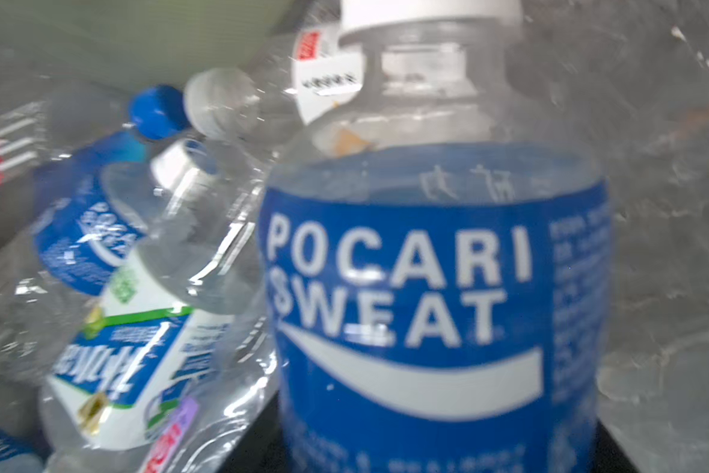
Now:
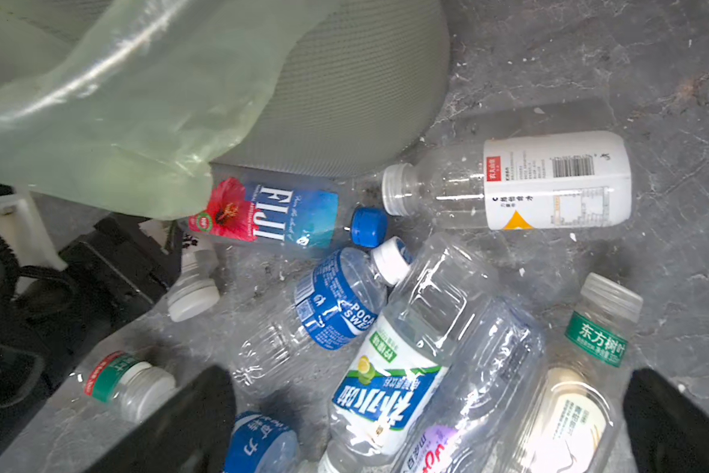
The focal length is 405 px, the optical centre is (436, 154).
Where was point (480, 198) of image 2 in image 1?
[293, 90]
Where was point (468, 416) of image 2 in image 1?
hidden
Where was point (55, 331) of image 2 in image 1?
moved
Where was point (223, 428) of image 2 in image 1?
on the gripper
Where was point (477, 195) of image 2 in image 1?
[290, 88]
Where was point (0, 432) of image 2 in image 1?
moved
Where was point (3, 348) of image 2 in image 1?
moved
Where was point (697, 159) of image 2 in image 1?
[614, 61]
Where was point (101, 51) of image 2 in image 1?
out of view
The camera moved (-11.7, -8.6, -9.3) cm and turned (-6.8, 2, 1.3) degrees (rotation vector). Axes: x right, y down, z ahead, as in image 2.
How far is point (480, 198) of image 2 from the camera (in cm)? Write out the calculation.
In image 1: (293, 90)
Lens distortion: small
Corrected for the turn = (293, 90) rotated by (6.8, -2, -1.3) degrees = (271, 42)
Parallax in x = 271 - 480 = -209 px
Pixels from centre = 271 - 436 = -165 px
Depth = (focal length × move right - pixels from centre × move ahead) / parallax = (405 × (-11.7) - (-165) × (-9.3)) / (-209) = (-4738.5 - 1534.5) / (-209) = -6273 / (-209) = 30.0 cm
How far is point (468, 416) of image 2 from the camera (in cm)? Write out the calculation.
In image 1: hidden, so can't triangulate
Depth ≈ 32.8 cm
